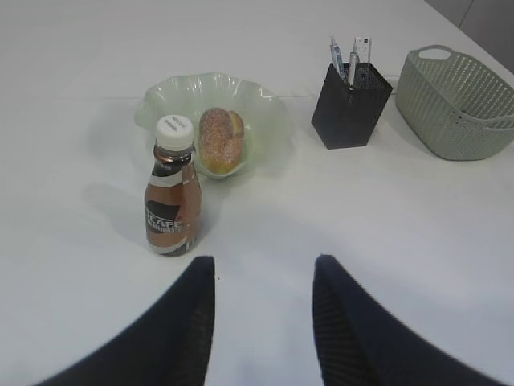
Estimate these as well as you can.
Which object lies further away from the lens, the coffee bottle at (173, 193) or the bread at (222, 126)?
The bread.
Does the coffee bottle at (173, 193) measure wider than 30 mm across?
yes
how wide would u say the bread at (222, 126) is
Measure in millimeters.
57 mm, roughly.
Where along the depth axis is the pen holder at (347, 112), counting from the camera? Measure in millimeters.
575 mm, roughly.
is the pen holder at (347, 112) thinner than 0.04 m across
no
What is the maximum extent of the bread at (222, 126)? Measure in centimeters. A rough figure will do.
My estimate is 9 cm.
